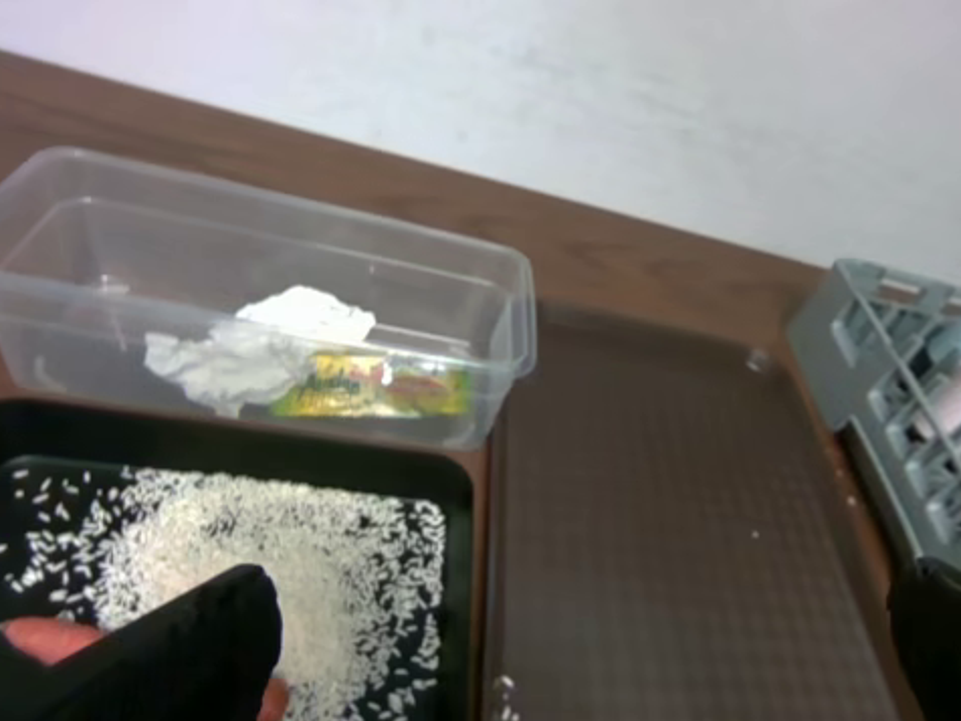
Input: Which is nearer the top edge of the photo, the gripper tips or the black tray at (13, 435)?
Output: the black tray at (13, 435)
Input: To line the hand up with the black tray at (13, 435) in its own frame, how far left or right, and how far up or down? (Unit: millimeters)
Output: 311 mm to the left, 119 mm down
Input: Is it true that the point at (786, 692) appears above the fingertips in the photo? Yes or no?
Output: no
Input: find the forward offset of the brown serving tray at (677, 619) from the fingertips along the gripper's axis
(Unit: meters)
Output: about 0.245 m
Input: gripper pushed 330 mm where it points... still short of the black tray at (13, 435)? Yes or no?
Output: no
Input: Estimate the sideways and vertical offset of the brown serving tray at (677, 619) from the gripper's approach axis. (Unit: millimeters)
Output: 64 mm to the right, 270 mm down
